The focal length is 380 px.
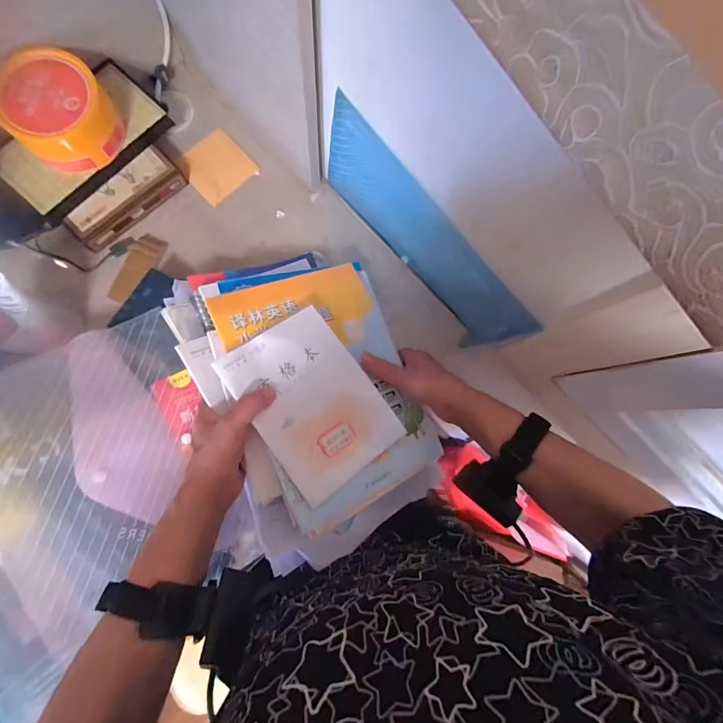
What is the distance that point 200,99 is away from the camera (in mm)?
554

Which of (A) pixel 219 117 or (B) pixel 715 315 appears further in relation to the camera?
(A) pixel 219 117

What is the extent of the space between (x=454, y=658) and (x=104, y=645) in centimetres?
25.6

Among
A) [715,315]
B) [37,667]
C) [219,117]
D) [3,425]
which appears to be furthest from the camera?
[219,117]

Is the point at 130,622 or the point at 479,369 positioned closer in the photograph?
the point at 130,622

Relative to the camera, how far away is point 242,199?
1.767ft

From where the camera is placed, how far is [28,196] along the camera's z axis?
45.8 centimetres

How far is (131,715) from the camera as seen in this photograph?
10.46 inches

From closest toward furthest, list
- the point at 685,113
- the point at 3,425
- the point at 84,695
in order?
the point at 685,113 < the point at 84,695 < the point at 3,425

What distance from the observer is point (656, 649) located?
0.177 metres

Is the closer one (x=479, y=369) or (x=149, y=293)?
(x=149, y=293)

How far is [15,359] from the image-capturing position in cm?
41.2

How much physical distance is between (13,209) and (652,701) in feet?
2.328

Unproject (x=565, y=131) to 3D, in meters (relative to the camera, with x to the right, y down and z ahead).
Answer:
(0.078, -0.089, 0.147)

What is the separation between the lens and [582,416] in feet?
1.468

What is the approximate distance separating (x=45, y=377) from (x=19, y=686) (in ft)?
0.922

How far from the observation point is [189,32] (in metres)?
0.497

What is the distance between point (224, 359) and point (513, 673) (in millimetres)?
332

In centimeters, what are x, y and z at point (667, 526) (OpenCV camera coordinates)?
(20.8, 11.2, 26.1)

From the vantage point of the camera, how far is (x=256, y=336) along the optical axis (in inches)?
16.06

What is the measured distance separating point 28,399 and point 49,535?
0.139m

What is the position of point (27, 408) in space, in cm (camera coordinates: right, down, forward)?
(-34.6, 4.8, 39.7)

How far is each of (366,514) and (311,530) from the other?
9.5cm
